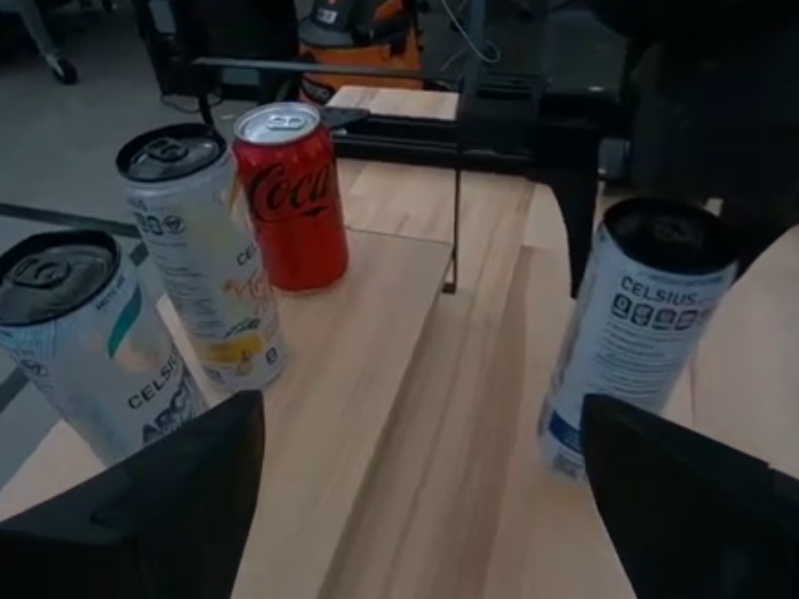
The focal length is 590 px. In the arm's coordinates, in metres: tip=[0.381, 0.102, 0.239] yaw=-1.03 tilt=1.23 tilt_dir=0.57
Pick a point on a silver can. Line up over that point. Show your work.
Silver can: at (176, 161)
Spot straight below the gripper: below the picture
Error right in the picture ≈ -0.113 m
Error up in the picture ≈ 0.191 m
Picture right, in the arm's axes = (cos(yaw), sin(yaw)) = (cos(-1.03), sin(-1.03)) = (0.515, -0.857)
Picture up, in the arm's axes = (-sin(yaw), cos(yaw)) = (0.857, 0.515)
Move = error right × picture right + error up × picture up = -0.113 × (0.515, -0.857) + 0.191 × (0.857, 0.515) = (0.105, 0.195) m
Goal = tip + move = (0.381, 0.102) + (0.105, 0.195) = (0.486, 0.297) m
Length of the move = √(0.105² + 0.195²) = 0.221 m
Lined up before moving (within 0.02 m)? 0.221 ≥ 0.02, so no
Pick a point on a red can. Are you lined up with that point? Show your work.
Red can: at (281, 147)
Spot straight below the gripper: below the picture
Error right in the picture ≈ -0.078 m
Error up in the picture ≈ 0.270 m
Picture right, in the arm's axes = (cos(yaw), sin(yaw)) = (cos(-1.03), sin(-1.03)) = (0.515, -0.857)
Picture up, in the arm's axes = (-sin(yaw), cos(yaw)) = (0.857, 0.515)
Move = error right × picture right + error up × picture up = -0.078 × (0.515, -0.857) + 0.270 × (0.857, 0.515) = (0.191, 0.206) m
Goal = tip + move = (0.381, 0.102) + (0.191, 0.206) = (0.572, 0.308) m
Length of the move = √(0.191² + 0.206²) = 0.281 m
Lined up (within 0.02 m)? 0.281 ≥ 0.02, so no
